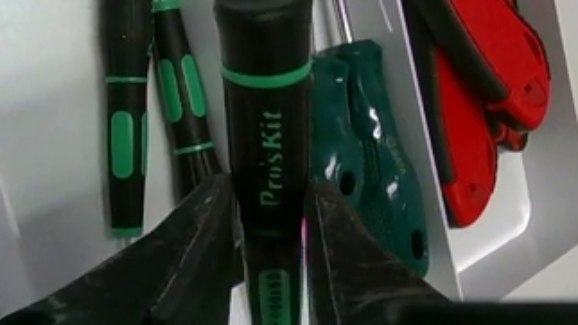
Question: From the wrist camera's view, toward which side should the white tray @ <566, 148> be moved to get in line with the gripper?
Answer: left

Question: Is the white tray @ <566, 148> supposed to come closer to the camera or go farther from the camera to get to the black-and-green ProsKit screwdriver @ <264, 126>?
Answer: closer

Question: With respect to the black-and-green ProsKit screwdriver @ <264, 126>, is the white tray @ <566, 148> on the right or the left as seen in the photo?
Answer: right

